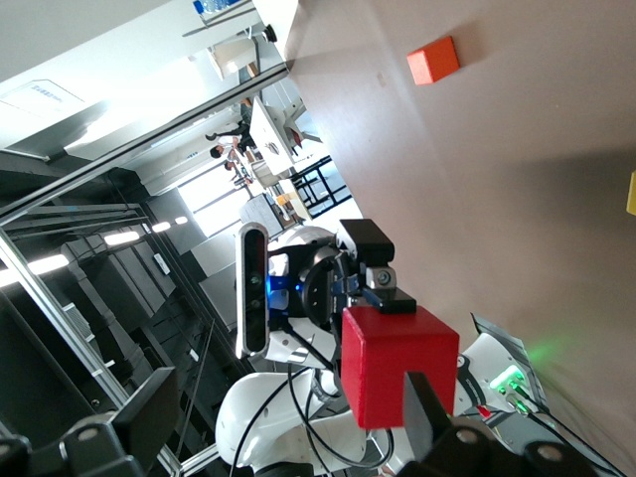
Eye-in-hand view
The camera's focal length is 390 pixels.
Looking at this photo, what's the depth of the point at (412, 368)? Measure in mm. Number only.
234

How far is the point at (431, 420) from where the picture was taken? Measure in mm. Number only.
114

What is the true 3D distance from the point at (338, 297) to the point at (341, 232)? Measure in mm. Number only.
62

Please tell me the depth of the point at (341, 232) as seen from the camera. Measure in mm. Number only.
357

